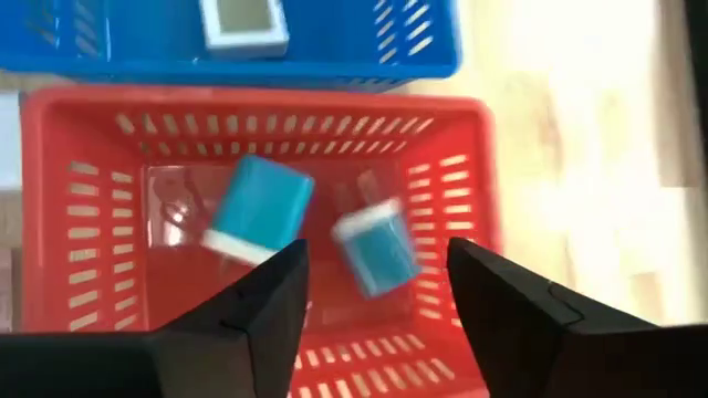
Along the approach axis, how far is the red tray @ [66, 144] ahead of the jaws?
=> roughly 1.3 cm
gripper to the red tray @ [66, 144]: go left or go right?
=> left
